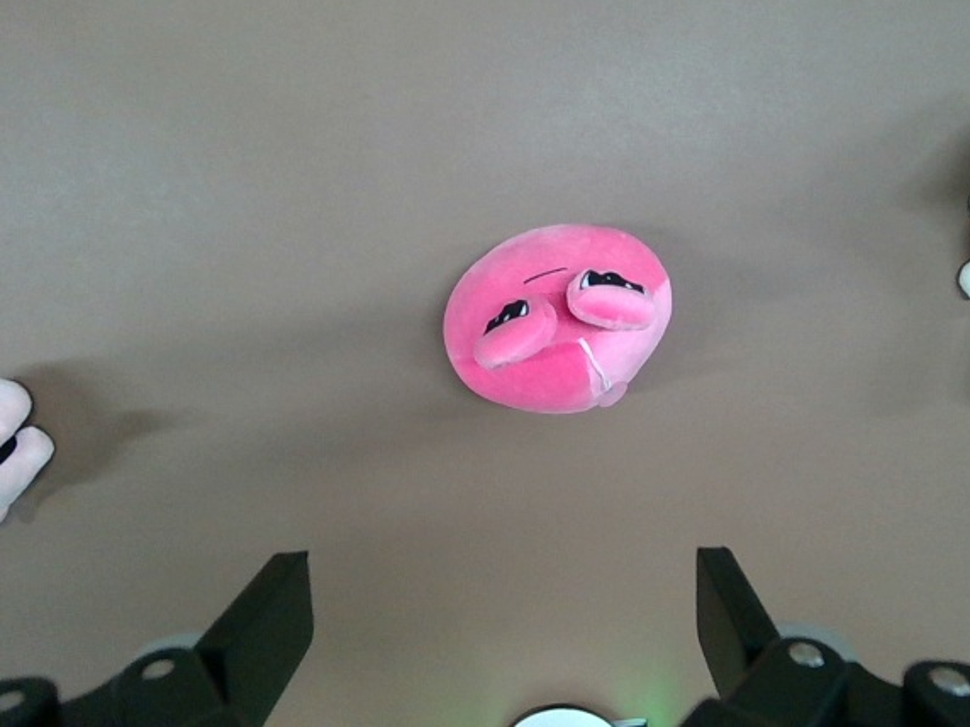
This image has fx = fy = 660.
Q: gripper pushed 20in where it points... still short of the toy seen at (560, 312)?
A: Nope
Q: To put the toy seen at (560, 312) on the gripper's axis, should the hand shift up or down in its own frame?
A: Up
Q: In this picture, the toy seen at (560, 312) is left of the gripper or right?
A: Right
